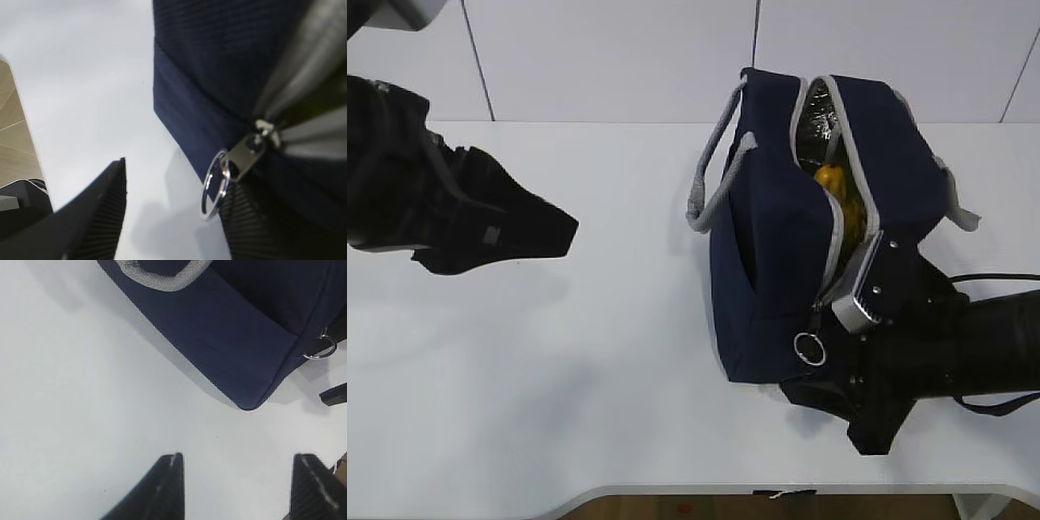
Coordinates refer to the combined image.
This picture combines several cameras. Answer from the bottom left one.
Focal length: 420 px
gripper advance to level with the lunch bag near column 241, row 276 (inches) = 6.6
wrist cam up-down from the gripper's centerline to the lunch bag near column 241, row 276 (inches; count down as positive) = -1.5
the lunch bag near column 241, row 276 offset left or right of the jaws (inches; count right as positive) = 0.1
